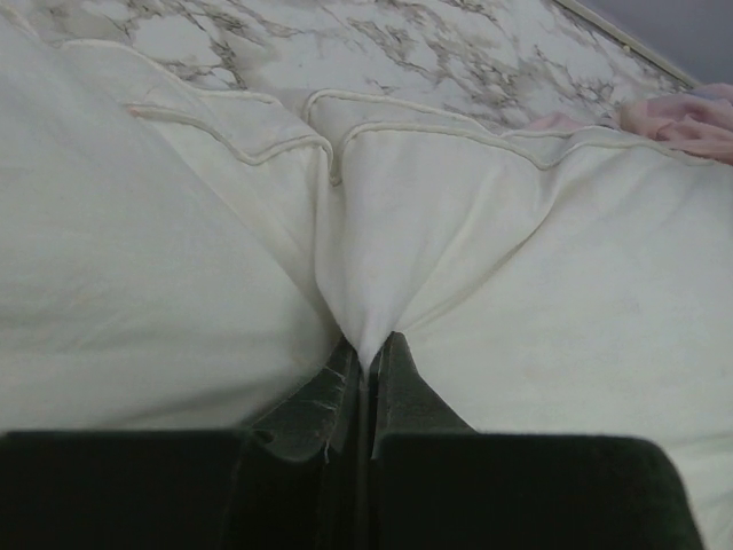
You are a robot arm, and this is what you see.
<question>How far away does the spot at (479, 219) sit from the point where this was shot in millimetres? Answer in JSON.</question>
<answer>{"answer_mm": 179}</answer>
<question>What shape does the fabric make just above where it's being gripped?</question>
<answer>It gathers into a funnel-like shape that narrows to a point at the grip.</answer>
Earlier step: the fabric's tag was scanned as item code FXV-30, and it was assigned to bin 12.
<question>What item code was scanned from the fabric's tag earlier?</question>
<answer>The scanned item code was FXV-30.</answer>
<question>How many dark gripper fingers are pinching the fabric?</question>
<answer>Two fingers.</answer>
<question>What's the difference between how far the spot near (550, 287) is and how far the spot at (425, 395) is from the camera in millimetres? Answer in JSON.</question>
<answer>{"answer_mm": 91}</answer>
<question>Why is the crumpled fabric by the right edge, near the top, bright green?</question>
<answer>It isn't green; the crumpled fabric there is pale pink.</answer>
